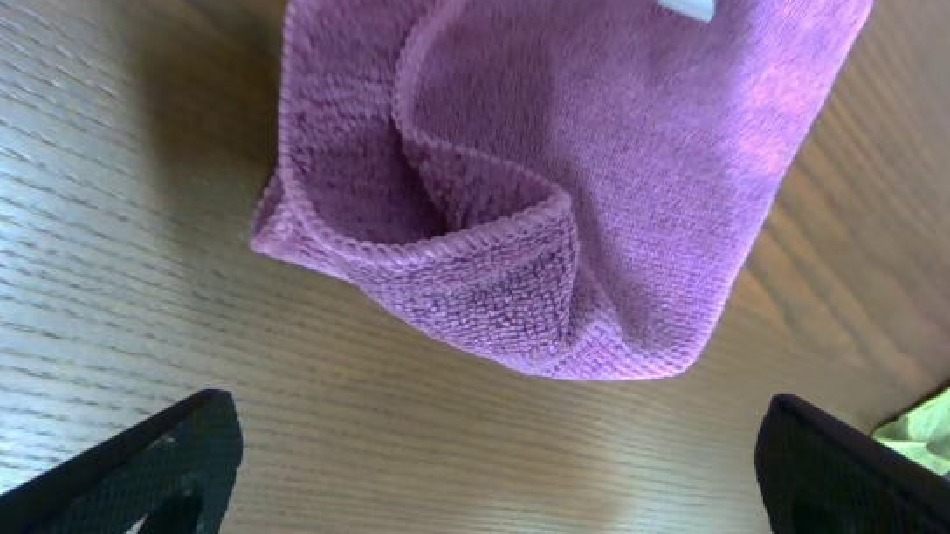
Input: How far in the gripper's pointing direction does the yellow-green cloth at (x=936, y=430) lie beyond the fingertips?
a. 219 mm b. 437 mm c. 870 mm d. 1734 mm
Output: a.
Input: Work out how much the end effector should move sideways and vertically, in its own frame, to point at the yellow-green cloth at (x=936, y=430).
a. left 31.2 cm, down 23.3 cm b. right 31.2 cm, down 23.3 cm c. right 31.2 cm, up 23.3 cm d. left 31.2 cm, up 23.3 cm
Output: b.
